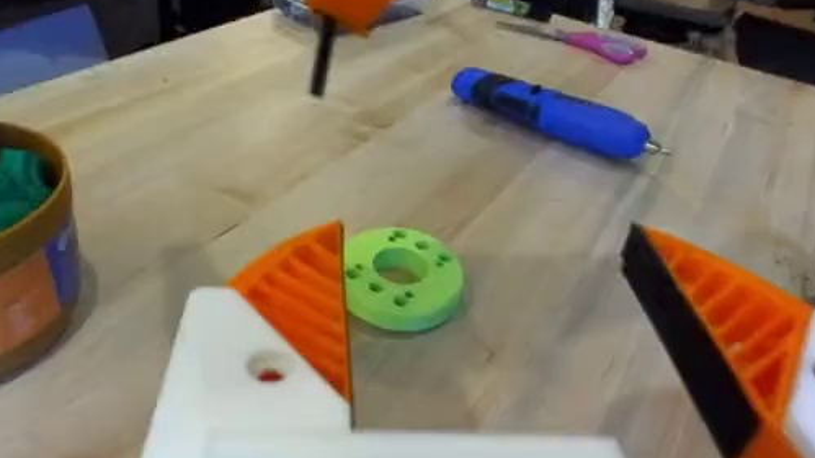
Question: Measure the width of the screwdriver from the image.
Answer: Around 4.3 cm across.

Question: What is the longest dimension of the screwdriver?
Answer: About 23.5 cm, I think.

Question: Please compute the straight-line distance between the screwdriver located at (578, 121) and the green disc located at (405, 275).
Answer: About 27.3 cm, straight-line.

